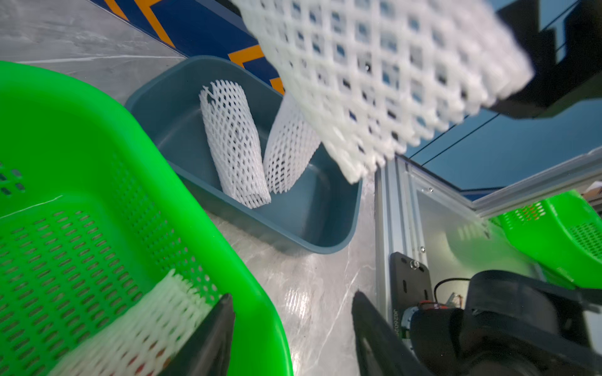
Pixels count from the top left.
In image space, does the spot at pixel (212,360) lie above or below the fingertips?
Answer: below
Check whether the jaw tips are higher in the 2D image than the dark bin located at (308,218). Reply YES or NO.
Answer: NO
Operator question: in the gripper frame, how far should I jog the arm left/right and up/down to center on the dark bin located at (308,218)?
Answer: right 1.8cm, down 7.7cm
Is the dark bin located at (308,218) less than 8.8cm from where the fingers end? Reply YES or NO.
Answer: NO
